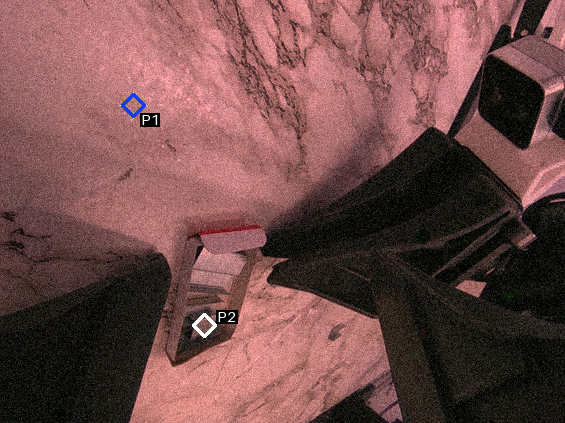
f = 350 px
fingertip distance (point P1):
7.8 centimetres
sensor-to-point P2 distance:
18.2 centimetres
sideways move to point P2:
Left: 3.6 centimetres
